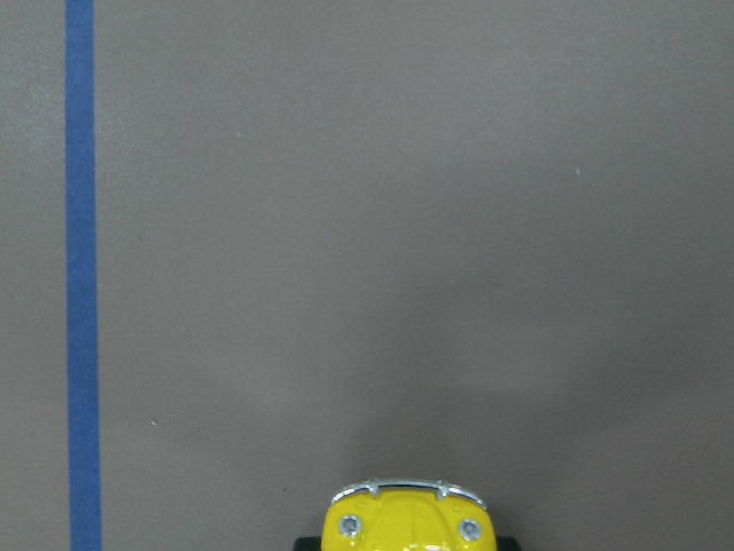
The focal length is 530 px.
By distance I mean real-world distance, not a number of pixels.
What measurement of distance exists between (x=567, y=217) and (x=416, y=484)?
0.344 ft

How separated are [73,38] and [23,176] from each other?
0.05 metres

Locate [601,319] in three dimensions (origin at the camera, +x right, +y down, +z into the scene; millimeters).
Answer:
(81, 14, 183)

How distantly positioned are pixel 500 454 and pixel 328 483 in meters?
0.06

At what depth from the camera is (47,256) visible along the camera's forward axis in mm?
183

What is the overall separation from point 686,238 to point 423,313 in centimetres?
9.7

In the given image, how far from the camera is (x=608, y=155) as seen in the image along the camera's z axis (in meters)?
0.19

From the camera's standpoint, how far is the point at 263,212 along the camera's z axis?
0.609 ft

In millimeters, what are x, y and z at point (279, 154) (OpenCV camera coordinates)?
(-31, -44, 188)

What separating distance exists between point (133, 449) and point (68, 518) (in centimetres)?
3.0

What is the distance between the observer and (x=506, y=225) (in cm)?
18.7

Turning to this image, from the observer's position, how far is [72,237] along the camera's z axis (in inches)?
7.23

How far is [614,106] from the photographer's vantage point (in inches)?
7.57

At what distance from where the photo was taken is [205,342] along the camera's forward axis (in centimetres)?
18.0

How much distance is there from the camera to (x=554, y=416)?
179 mm

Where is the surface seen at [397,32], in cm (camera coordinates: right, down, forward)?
(1.1, -8.9, 19.4)

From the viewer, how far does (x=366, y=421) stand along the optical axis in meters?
0.18

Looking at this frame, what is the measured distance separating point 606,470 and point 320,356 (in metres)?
0.10
